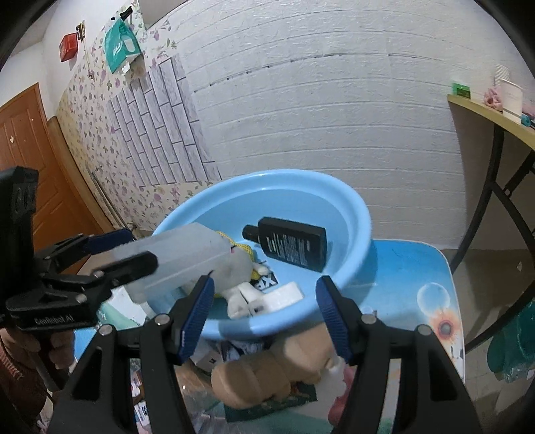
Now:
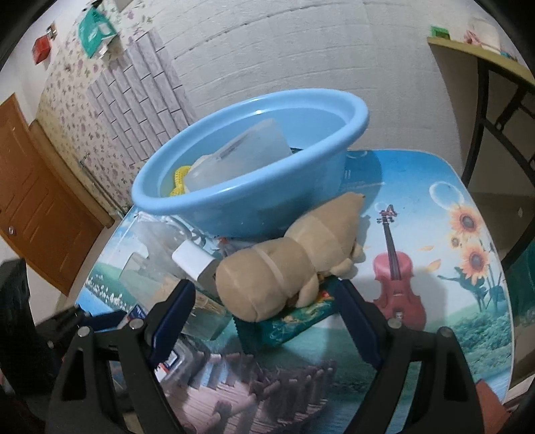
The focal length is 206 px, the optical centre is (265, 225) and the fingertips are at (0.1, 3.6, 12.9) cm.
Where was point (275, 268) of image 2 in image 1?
[257, 384]
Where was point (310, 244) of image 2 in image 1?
[288, 365]
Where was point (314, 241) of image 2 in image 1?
[292, 364]
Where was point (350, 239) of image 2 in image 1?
[323, 361]
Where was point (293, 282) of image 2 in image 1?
[269, 392]
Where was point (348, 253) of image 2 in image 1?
[319, 369]
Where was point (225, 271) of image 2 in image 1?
[219, 378]
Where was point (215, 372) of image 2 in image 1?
[204, 427]
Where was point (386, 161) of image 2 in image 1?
[385, 255]
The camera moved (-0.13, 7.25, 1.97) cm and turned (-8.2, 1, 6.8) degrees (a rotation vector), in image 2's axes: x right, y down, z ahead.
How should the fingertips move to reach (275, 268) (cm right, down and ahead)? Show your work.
In image 1: (257, 384)
Lens distortion: too large to triangulate
Estimated depth ≈ 11.1 cm
Right of the camera = (x - centre x) * depth / focal length = (275 - 265) * 11.1 / 206 = 0.5 cm
Down from the camera = (y - centre y) * depth / focal length = (268 - 225) * 11.1 / 206 = 2.3 cm
Offset = (right, down, depth) - fingertips = (0.5, 2.3, 11.1) - (0.1, 3.6, 12.9) = (0.4, -1.3, -1.8) cm
Between the fingers? maybe
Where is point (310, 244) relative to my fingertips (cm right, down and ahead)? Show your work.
In image 1: (288, 365)
Lens distortion: too large to triangulate
Estimated depth ≈ 12.6 cm
Right of the camera = (x - centre x) * depth / focal length = (310 - 265) * 12.6 / 206 = 2.8 cm
Down from the camera = (y - centre y) * depth / focal length = (244 - 225) * 12.6 / 206 = 1.2 cm
Offset = (right, down, depth) - fingertips = (2.8, 1.2, 12.6) - (0.1, 3.6, 12.9) = (2.7, -2.4, -0.3) cm
Between the fingers? no
